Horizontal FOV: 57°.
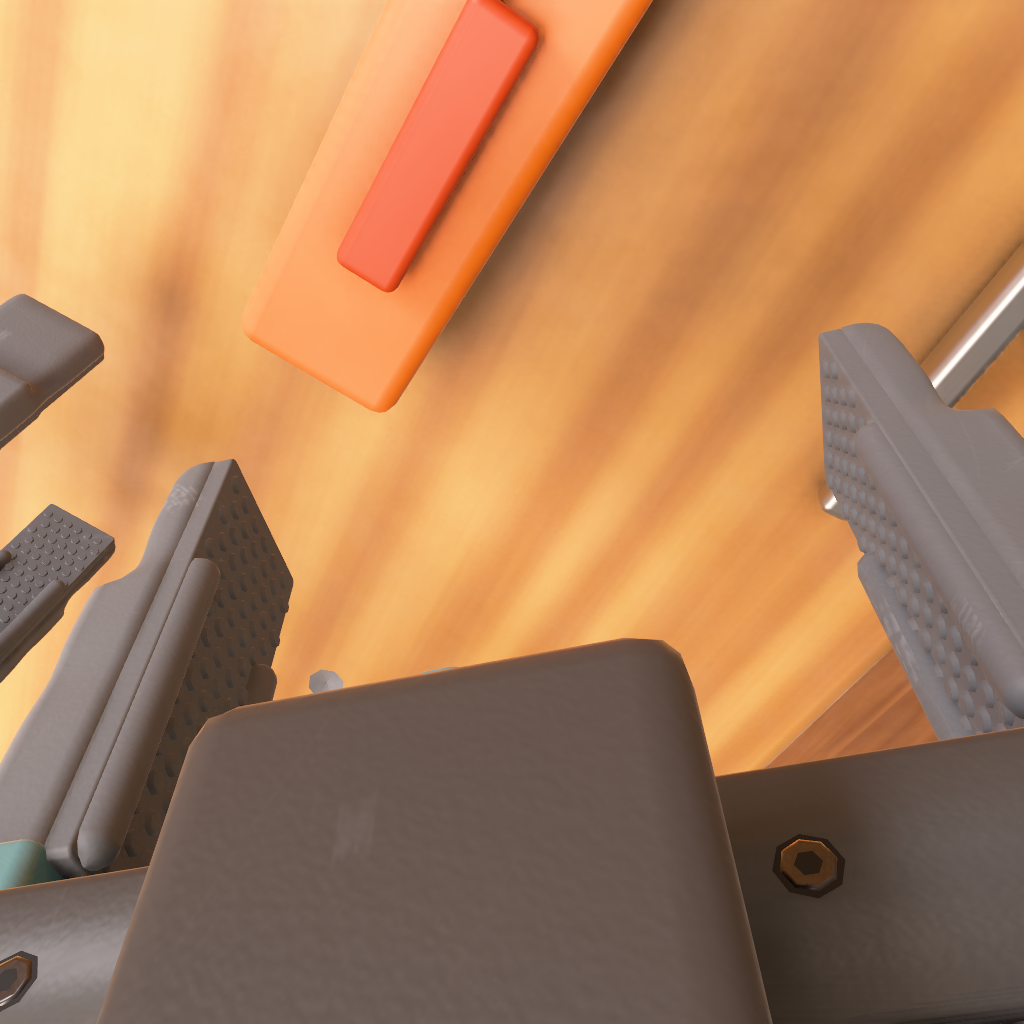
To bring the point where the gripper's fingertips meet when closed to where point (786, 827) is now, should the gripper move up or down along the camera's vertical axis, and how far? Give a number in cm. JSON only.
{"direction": "down", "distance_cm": 3.0}

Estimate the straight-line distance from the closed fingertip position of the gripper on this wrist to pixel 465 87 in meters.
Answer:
0.107

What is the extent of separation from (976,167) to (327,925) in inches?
11.20

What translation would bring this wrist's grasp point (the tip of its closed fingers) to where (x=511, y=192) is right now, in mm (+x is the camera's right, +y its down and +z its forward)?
(-4, -73, 80)

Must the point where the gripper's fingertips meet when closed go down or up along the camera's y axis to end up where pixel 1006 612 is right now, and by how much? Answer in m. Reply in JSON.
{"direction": "down", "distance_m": 0.017}

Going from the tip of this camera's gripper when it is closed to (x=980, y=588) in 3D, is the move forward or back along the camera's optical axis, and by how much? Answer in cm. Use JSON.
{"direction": "back", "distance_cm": 6.3}

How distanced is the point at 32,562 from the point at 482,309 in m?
0.184

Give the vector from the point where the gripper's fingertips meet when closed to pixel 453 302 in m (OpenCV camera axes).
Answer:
(-0.020, -0.051, 0.102)

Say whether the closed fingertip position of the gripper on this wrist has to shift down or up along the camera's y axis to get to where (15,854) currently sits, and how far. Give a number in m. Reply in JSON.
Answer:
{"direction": "down", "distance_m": 0.042}

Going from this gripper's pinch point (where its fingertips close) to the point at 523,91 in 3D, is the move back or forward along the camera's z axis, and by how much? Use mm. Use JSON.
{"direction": "forward", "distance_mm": 64}

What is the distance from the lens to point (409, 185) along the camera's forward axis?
23.0cm

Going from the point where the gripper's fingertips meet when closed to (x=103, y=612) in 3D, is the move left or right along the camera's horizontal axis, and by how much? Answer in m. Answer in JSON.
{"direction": "left", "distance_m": 0.059}

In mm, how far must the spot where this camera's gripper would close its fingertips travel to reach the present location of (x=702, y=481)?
195

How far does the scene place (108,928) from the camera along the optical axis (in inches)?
2.92

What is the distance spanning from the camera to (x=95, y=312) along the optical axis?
33.7 cm

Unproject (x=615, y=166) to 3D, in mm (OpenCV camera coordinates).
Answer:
(31, -103, 279)

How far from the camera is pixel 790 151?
0.881ft

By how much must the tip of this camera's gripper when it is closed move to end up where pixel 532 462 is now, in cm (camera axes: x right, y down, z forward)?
(0.4, -1.1, 19.0)

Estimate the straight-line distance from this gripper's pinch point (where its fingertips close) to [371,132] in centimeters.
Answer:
12.1

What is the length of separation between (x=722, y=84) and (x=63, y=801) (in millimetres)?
244
